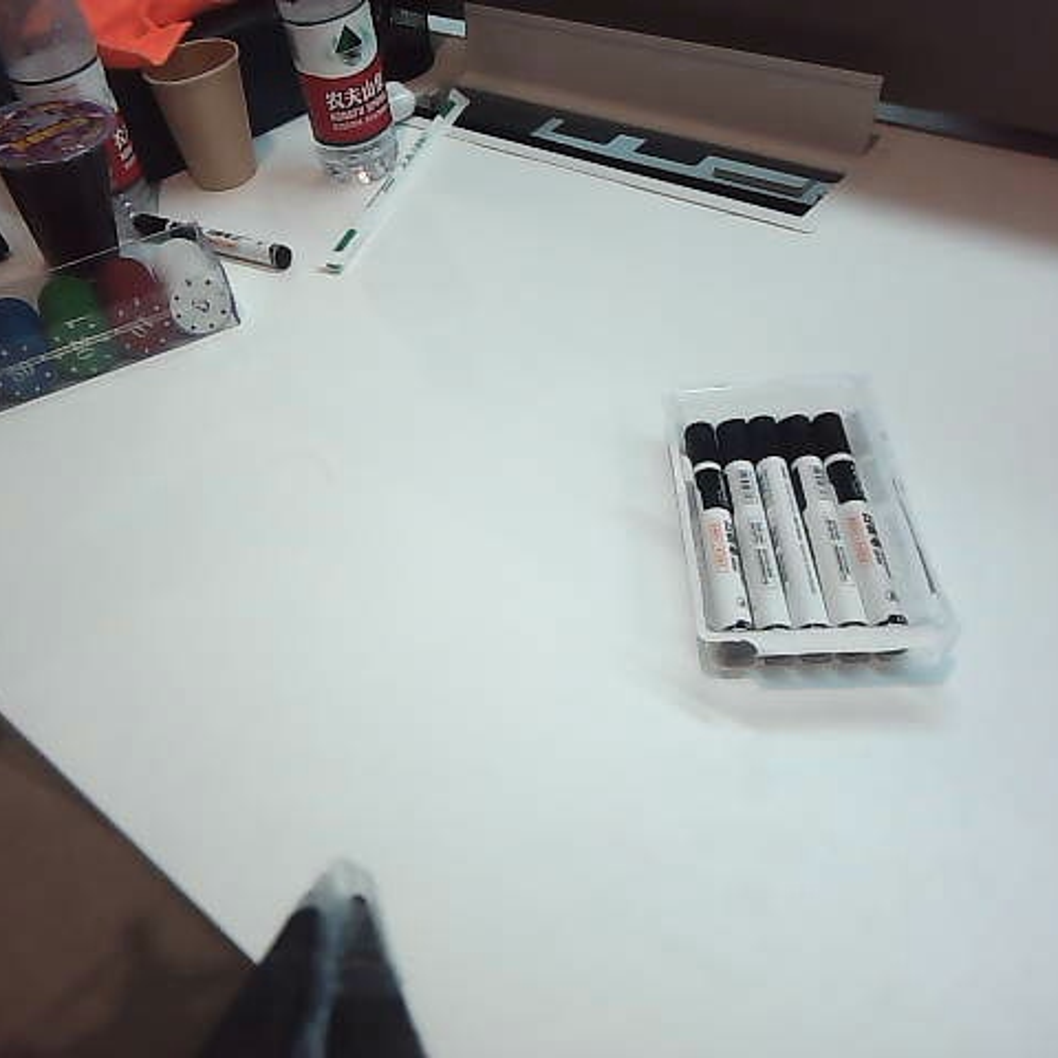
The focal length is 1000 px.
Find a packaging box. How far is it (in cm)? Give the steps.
Position in the image: (812, 640)
Edges: (684, 544), (908, 507)
Size in the image = sqrt((908 - 684)^2 + (544 - 507)^2) = 227 px
True size ≈ 10.1 cm
Distance = focal length * true size / size in the image = 1000 * 10.1 / 227 = 44.5 cm
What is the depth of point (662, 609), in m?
0.47
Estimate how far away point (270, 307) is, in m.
0.69
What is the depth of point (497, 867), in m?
0.40
